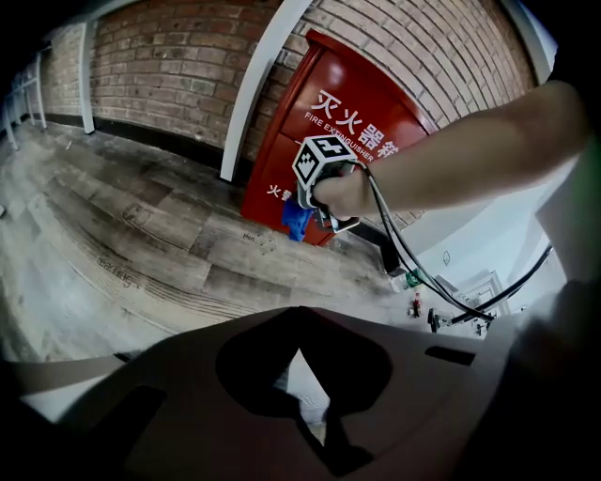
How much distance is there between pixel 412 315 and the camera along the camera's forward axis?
0.694 metres

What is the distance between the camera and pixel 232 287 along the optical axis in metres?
0.355

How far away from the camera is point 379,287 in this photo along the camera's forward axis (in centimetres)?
66.8

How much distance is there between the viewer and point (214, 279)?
341 millimetres

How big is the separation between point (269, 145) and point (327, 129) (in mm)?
133

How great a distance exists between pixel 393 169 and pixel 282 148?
0.837ft

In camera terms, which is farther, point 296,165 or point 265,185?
point 265,185

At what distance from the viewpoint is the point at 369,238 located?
32.49 inches

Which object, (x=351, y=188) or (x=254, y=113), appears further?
(x=254, y=113)

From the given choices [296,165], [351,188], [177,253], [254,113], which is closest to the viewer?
[351,188]

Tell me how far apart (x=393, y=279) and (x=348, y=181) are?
2.664 ft

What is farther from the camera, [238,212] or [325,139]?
[238,212]

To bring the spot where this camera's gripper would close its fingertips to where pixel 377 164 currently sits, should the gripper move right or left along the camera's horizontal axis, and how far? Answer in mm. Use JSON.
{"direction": "right", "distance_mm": 90}

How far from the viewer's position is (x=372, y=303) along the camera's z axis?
0.579 meters

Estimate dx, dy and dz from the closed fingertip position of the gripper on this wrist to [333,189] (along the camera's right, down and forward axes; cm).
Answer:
(4.4, -13.1, 10.1)

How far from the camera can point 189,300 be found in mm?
282

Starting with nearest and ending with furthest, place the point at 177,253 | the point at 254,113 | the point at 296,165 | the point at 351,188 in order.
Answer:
the point at 351,188, the point at 296,165, the point at 177,253, the point at 254,113

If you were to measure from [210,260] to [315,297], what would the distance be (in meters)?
0.352

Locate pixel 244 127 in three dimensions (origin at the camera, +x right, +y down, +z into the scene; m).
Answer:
(-0.183, -0.368, 0.379)

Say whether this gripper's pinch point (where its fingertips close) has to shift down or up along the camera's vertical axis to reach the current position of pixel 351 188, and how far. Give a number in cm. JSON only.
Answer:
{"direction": "up", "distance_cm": 12.5}

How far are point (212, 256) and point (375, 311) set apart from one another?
2.240ft

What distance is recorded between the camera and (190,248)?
346 mm

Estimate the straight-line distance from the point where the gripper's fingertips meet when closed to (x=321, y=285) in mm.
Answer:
417

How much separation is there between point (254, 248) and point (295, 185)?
23.7cm

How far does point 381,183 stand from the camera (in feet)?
0.507

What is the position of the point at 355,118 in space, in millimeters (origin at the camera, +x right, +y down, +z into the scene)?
(113, -247, 230)

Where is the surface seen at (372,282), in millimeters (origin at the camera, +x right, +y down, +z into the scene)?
(362, 218, 657)
